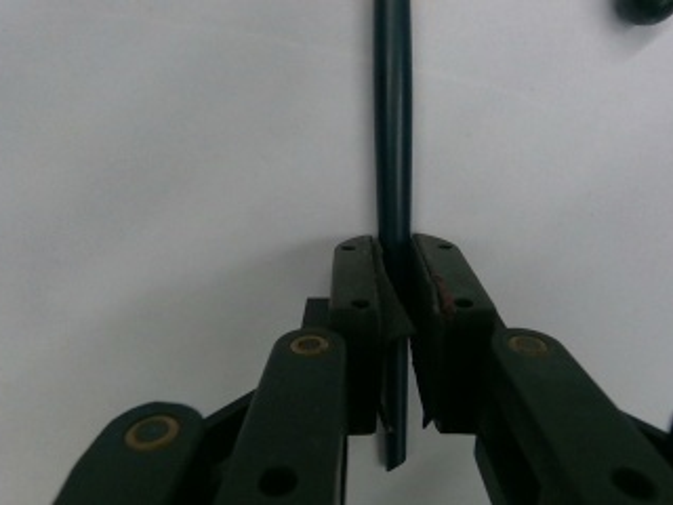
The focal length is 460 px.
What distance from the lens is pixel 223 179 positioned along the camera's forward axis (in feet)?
0.33

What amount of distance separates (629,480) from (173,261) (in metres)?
0.09

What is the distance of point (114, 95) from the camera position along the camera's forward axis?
0.10 metres

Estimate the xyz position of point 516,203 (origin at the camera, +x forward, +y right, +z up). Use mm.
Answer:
(104, 41, 11)

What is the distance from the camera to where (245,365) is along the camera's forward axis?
4.28 inches

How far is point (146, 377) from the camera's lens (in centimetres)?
10.8

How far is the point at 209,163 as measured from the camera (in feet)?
0.32

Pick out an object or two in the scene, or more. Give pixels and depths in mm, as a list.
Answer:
- thin pencil brush (392, 127): 97 mm

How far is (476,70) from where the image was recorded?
97mm

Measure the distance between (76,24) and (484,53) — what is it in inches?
3.31

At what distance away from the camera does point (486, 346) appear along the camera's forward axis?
7.1 centimetres

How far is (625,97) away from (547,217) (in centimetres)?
3.1

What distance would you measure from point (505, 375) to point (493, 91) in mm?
64

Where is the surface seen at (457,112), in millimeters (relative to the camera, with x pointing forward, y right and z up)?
(99, 26, 31)

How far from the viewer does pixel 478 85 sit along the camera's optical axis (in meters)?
0.10
